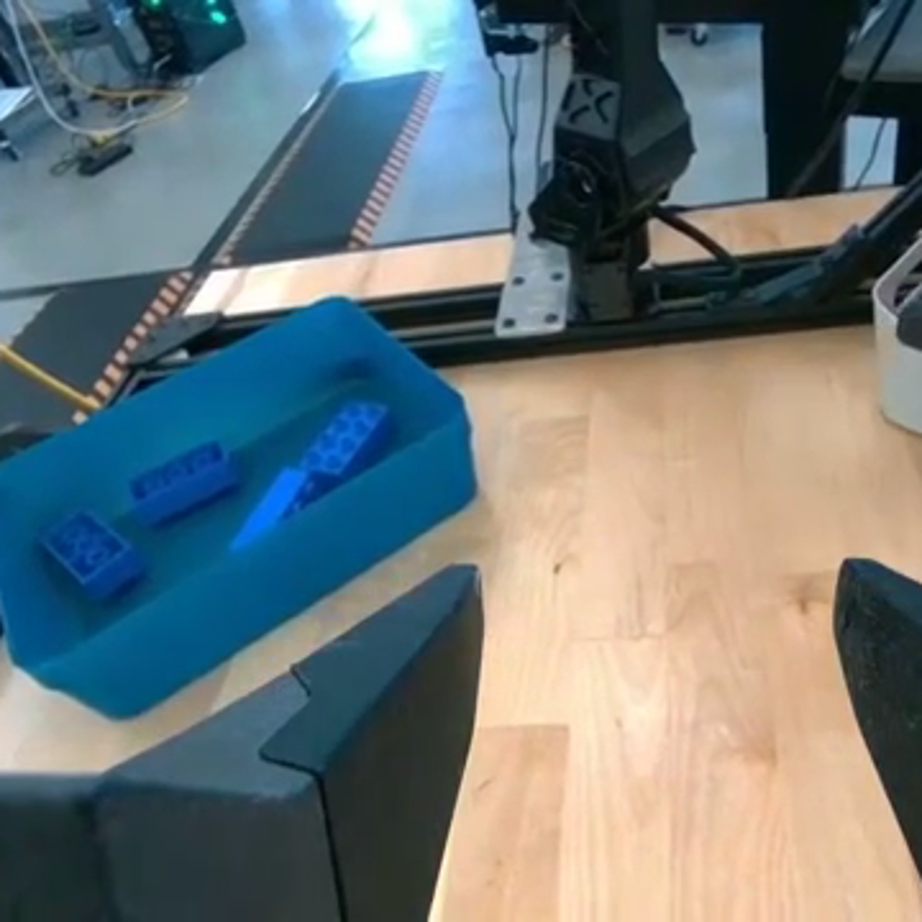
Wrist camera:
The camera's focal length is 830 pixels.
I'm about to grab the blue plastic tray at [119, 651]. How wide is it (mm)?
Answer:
Approx. 254 mm.
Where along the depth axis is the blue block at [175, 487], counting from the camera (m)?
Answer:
Approx. 0.514 m.
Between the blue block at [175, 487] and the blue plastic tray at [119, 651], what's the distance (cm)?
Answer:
Approx. 14.5 cm.
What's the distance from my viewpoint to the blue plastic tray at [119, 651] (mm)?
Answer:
Approx. 394 mm.
